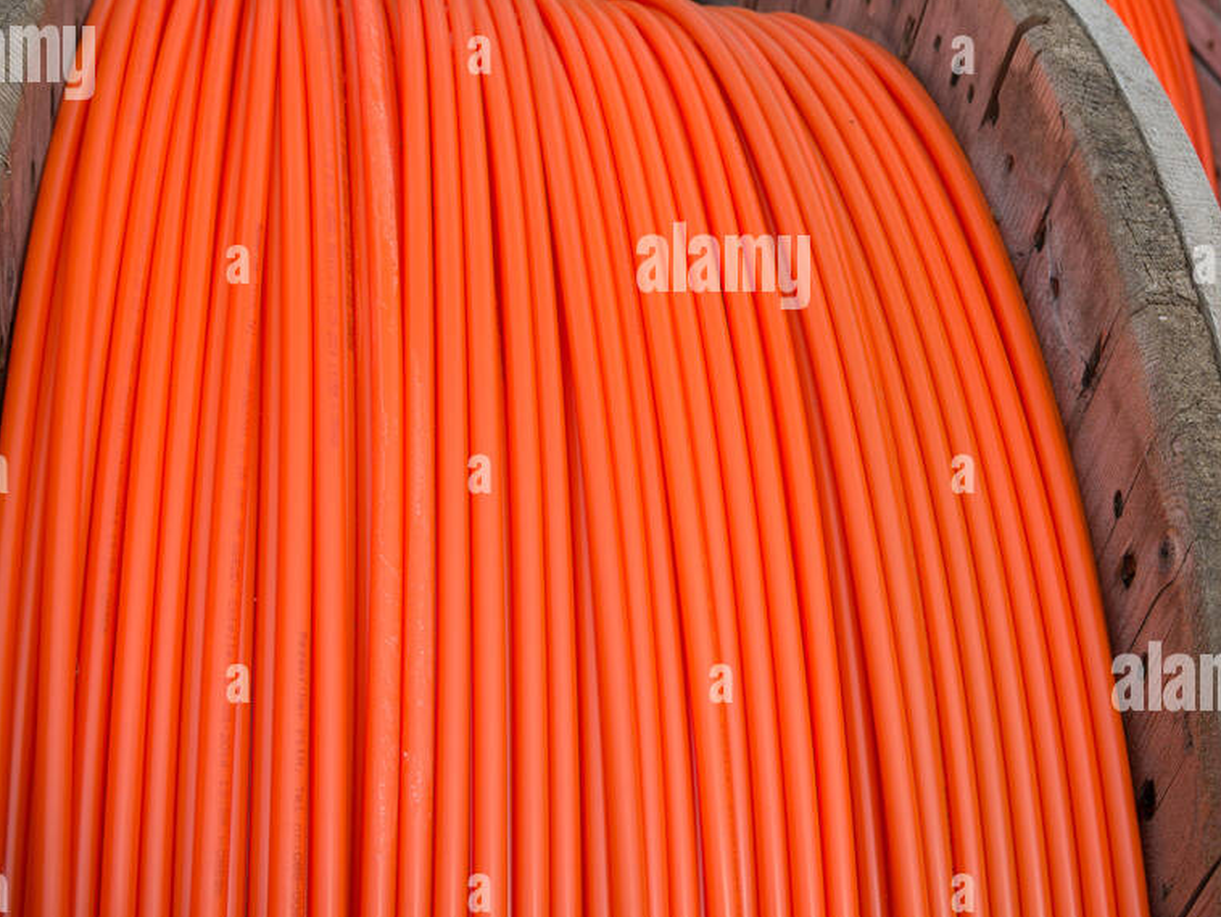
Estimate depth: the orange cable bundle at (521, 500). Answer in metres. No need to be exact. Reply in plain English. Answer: The z-distance from the camera to the orange cable bundle at (521, 500) is 1.2 m.
